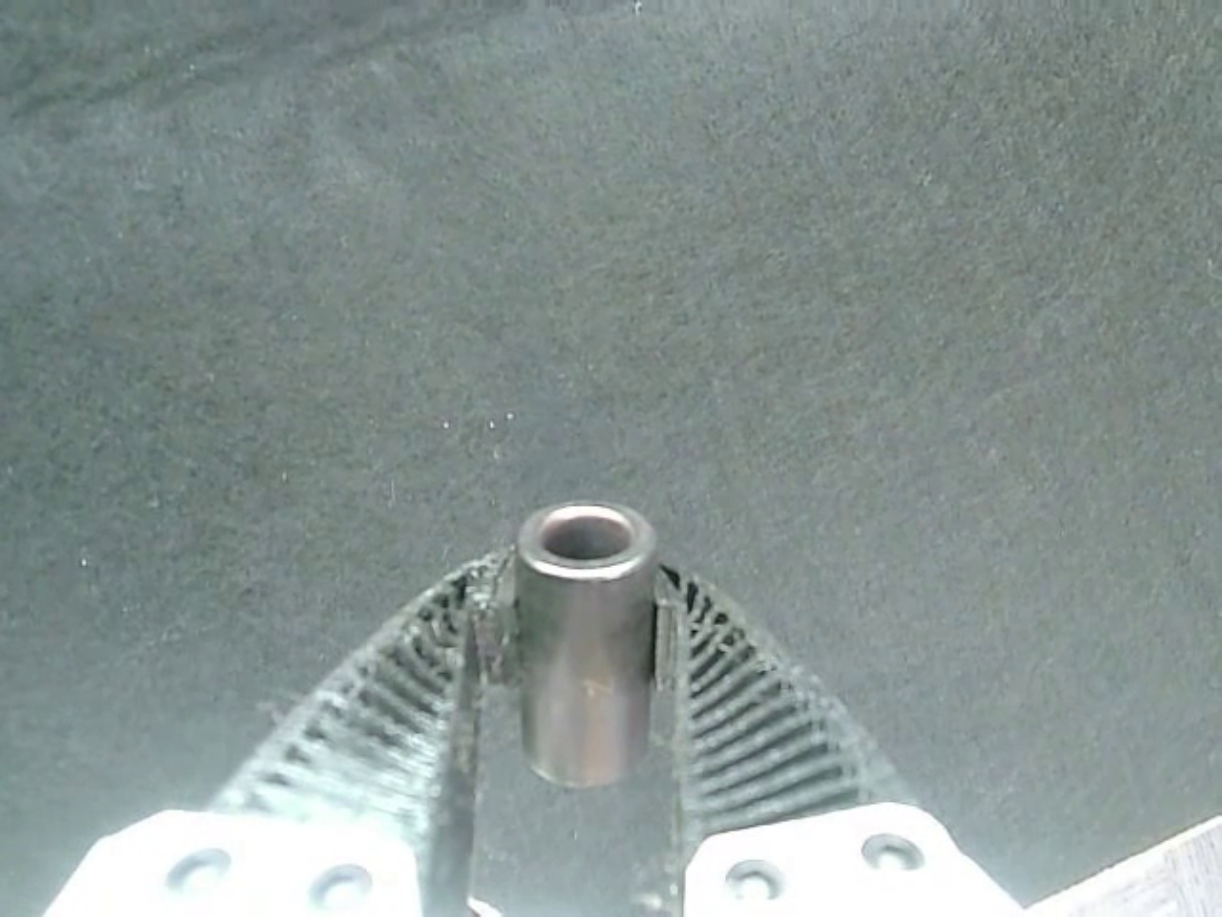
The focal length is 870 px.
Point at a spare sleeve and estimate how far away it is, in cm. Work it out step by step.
Pixel: (587, 669)
Endpoints: (579, 788), (588, 505)
Span in pixels = √((588 - 579)² + (788 - 505)²) = 283 px
True span ≈ 4.2 cm
Distance = focal length × true span / span in pixels = 870 × 4.2 / 283 = 12.9 cm
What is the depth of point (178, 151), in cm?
22.5
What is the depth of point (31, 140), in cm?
21.8
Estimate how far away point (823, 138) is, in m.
0.259
